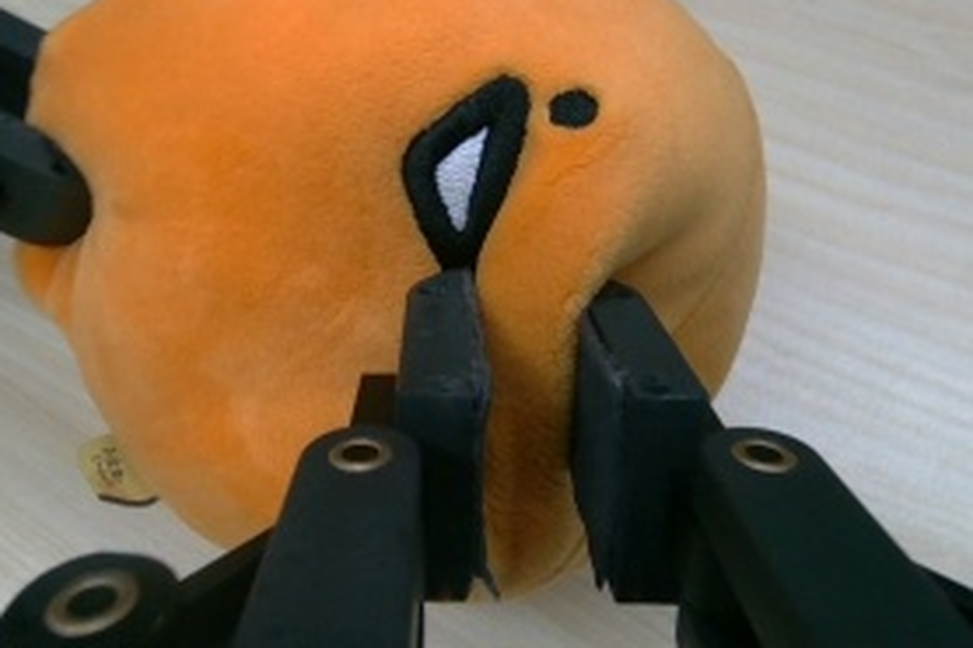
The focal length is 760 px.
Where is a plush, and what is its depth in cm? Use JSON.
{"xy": [379, 92], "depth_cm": 9.4}
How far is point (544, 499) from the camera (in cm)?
9.9
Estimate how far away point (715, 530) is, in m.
0.067
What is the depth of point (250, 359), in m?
0.104
